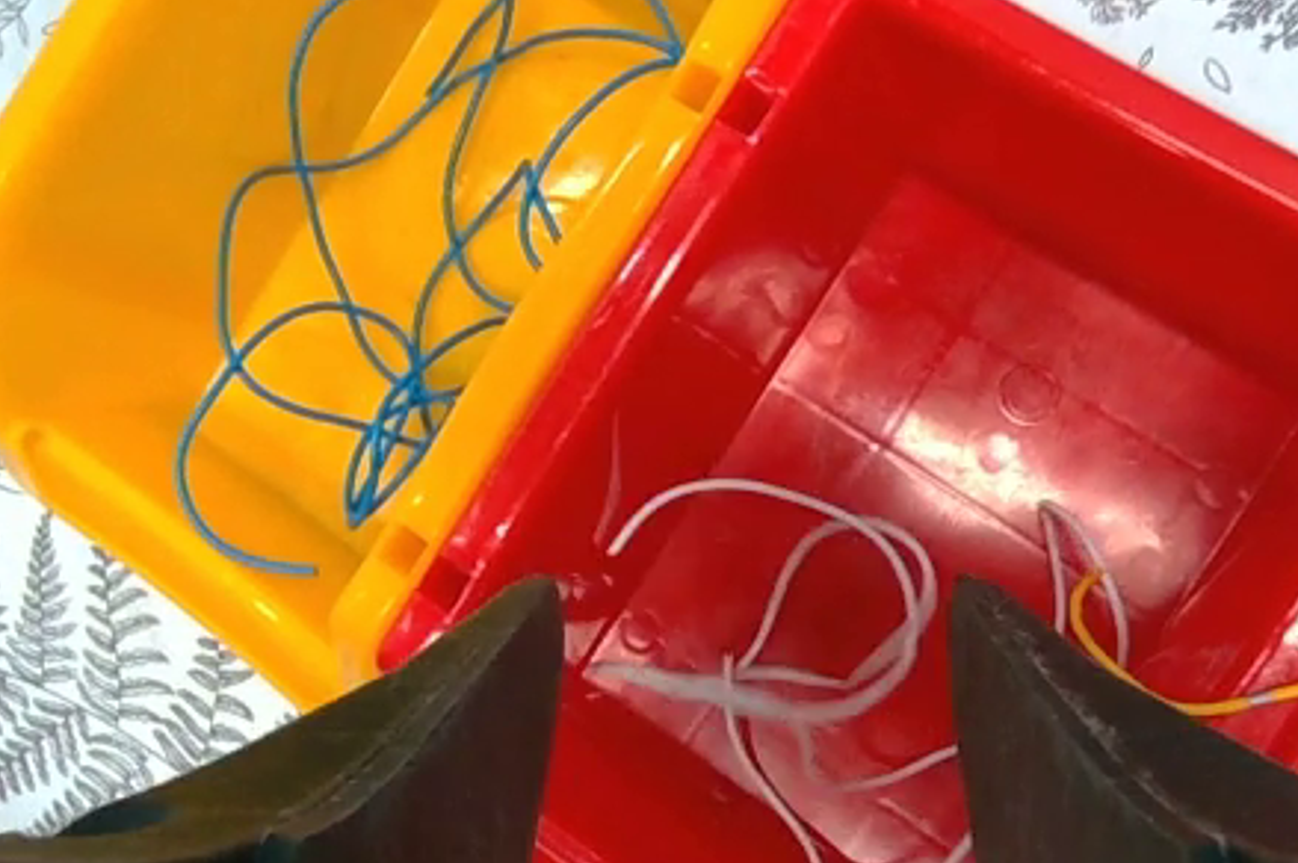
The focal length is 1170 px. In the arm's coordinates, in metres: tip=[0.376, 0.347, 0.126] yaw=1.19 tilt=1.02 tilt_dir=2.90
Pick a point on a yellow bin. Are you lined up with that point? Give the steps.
Yellow bin: pixel (63, 279)
Spot straight below the gripper: (865, 608)
Gap right in the image ≈ -0.153 m
Gap up in the image ≈ 0.065 m
Image right, in the arm's axes = (cos(yaw), sin(yaw)) = (cos(1.19), sin(1.19)) = (0.372, 0.928)
Image up, in the arm's axes = (-sin(yaw), cos(yaw)) = (-0.928, 0.372)
Move = gap right * image right + gap up * image up = -0.153 * (0.372, 0.928) + 0.065 * (-0.928, 0.372) = (-0.117, -0.118) m
New position = tip + move = (0.376, 0.347) + (-0.117, -0.118) = (0.259, 0.229) m
Length of the move = sqrt((-0.117)^2 + (-0.118)^2) = 0.166 m
Lined up (within 0.02 m)? 0.166 >= 0.02, so no
